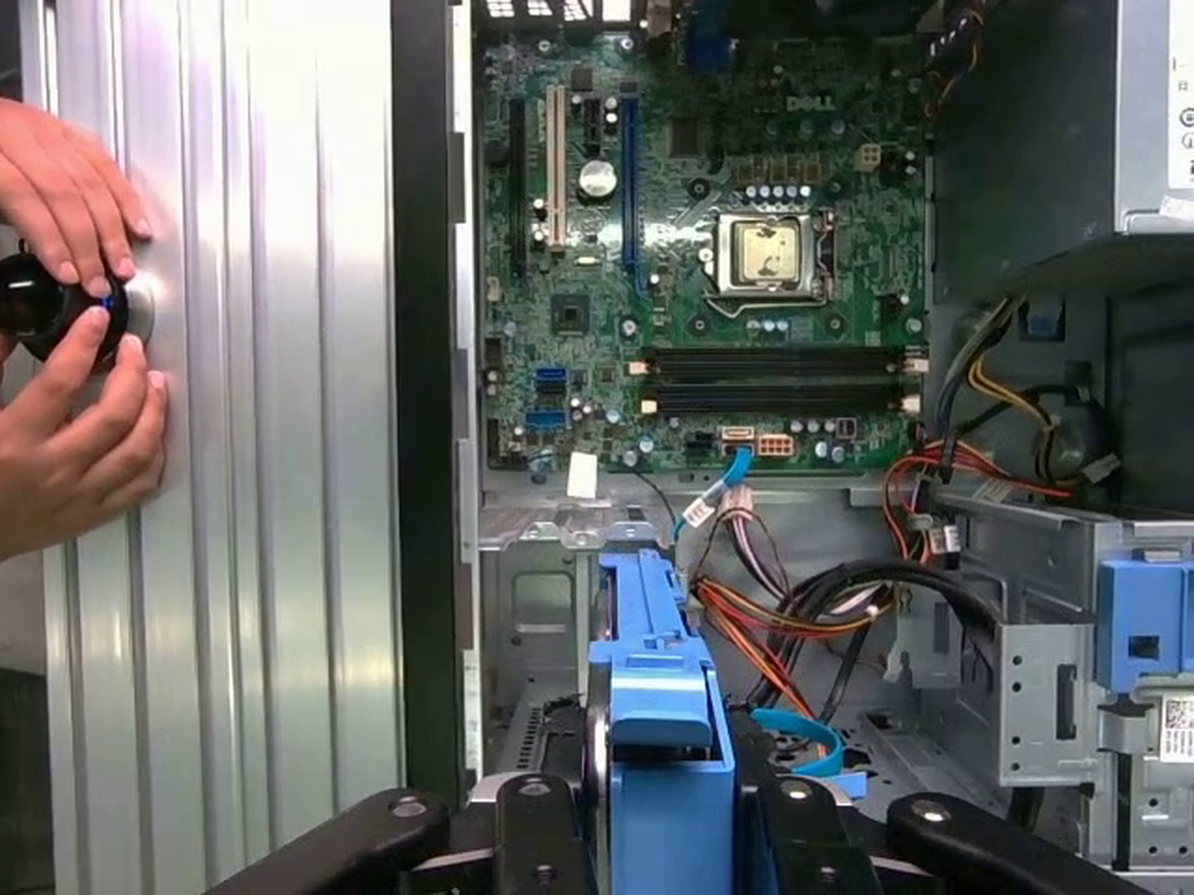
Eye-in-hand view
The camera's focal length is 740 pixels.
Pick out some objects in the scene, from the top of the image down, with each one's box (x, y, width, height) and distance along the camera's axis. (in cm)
- green motherboard: [479, 34, 448, 440]; 40.9 cm
- computer processor: [715, 213, 111, 91]; 40.2 cm
- black cable bundle: [931, 296, 93, 187]; 39.0 cm
- black cable bundle: [748, 559, 252, 164]; 37.3 cm

